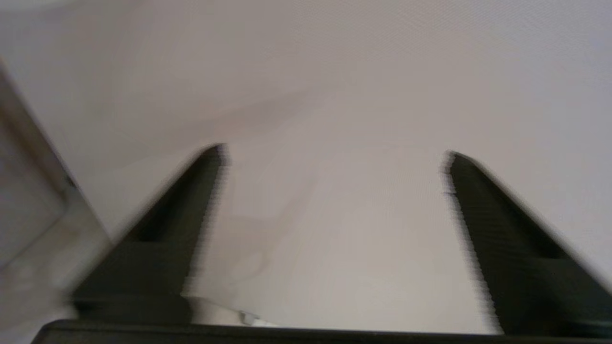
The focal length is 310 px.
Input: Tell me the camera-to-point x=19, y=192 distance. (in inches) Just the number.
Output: 30.1
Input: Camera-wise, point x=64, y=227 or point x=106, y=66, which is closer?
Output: point x=106, y=66
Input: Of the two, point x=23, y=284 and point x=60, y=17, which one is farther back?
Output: point x=23, y=284
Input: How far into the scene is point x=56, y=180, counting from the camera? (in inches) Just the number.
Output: 33.6
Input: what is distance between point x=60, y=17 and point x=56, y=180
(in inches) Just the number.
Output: 31.2
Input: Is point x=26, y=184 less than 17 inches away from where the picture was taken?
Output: No.
